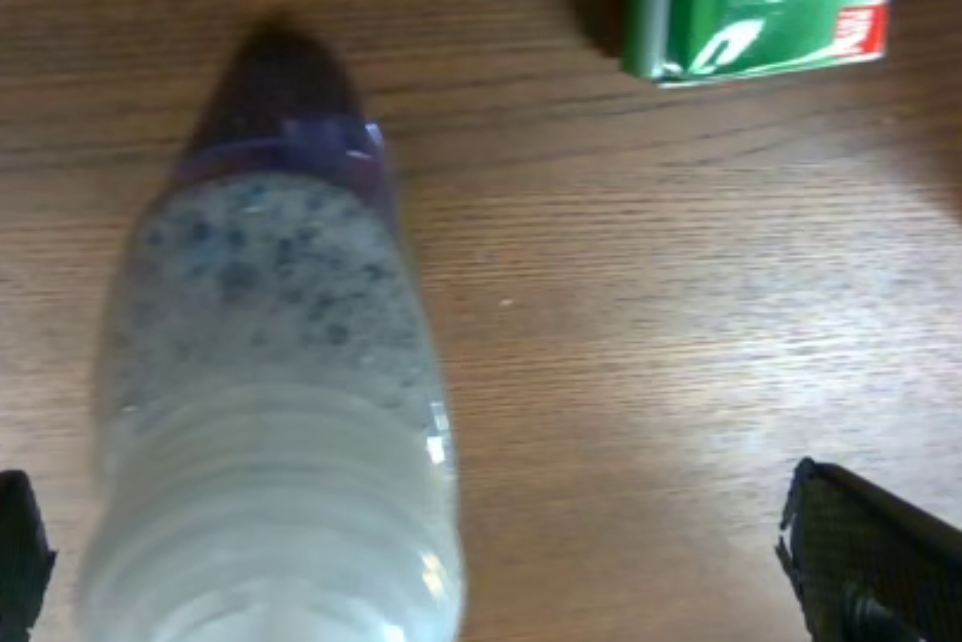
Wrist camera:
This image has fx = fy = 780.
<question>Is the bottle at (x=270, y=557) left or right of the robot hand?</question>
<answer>left</answer>
